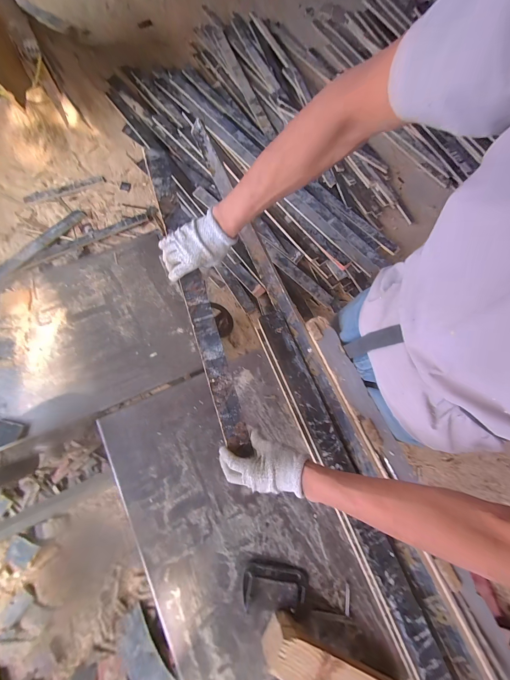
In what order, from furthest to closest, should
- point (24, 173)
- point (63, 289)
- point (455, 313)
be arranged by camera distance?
point (24, 173) → point (63, 289) → point (455, 313)

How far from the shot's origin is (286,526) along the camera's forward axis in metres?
0.58

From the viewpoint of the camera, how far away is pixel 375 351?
0.48 metres

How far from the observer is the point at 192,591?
53.5 cm

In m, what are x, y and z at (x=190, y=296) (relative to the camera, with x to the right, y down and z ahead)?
(-0.133, -0.090, 0.554)

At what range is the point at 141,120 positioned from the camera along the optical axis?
1.76 metres

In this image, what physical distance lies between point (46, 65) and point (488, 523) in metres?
2.45

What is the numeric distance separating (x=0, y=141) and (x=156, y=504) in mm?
2141

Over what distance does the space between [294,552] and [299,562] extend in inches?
0.75

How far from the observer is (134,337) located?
2.122ft

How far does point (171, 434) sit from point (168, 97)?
222.8 centimetres

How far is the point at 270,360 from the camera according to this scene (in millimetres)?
657

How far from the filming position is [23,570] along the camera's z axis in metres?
0.57

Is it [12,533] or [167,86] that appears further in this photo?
[167,86]

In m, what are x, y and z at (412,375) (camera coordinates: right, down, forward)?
(0.243, 0.055, 0.413)

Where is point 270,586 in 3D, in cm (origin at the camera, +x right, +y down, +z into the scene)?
(3.2, 50.4, 54.6)

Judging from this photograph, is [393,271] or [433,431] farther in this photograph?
[393,271]

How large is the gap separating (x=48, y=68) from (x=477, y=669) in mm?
2779

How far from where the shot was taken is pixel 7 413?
0.57 metres

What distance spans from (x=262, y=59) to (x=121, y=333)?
2566 millimetres

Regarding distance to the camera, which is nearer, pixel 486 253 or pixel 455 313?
pixel 486 253

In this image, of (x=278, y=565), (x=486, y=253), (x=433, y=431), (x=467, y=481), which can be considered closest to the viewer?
(x=486, y=253)

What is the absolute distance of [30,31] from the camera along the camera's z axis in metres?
1.29
